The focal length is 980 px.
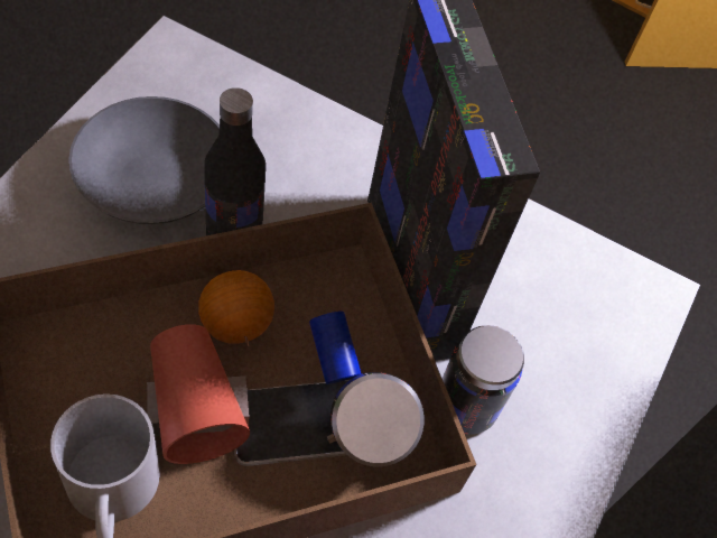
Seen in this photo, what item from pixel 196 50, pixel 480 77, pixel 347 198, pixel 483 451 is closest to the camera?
pixel 480 77

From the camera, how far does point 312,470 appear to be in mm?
943

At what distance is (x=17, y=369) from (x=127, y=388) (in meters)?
0.109

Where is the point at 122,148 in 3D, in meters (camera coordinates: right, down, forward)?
(-0.268, -0.137, 1.113)

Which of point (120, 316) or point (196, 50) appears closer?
point (120, 316)

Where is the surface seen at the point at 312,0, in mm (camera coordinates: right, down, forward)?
(-107, -615, 2249)

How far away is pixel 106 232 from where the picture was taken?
3.482ft

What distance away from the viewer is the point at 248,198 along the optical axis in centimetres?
96.1

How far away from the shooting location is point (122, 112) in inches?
43.65

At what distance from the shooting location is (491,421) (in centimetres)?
96.6

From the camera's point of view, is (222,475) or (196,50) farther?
(196,50)

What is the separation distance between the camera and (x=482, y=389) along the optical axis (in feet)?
2.955

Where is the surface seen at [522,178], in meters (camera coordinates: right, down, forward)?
(0.128, -0.070, 0.764)

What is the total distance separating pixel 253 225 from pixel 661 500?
68.7 centimetres

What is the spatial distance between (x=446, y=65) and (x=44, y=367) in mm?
491

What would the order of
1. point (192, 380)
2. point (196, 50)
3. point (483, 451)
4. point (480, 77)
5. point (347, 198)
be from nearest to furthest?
point (480, 77)
point (192, 380)
point (483, 451)
point (347, 198)
point (196, 50)

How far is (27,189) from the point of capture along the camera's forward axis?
3.539 feet

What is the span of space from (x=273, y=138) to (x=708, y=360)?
1088 millimetres

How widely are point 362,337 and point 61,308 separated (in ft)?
1.020

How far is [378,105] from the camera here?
2.102 m

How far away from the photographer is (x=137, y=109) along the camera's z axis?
111.4 cm

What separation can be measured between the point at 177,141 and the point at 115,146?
0.226 feet

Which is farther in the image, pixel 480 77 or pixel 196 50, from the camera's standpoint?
pixel 196 50
